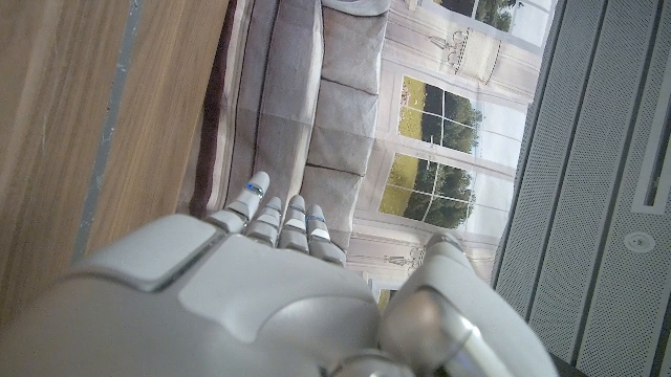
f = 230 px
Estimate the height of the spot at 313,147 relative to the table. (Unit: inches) 9.9 inches
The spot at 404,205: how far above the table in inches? 20.6 inches
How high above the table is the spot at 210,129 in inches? 1.1 inches
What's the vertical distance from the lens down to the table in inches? 7.1 inches
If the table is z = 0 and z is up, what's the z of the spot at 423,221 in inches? 23.2 inches
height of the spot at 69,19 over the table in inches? 0.0 inches
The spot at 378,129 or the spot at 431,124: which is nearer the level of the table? the spot at 378,129
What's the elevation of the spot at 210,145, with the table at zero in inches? 1.4 inches
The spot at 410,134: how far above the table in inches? 18.8 inches
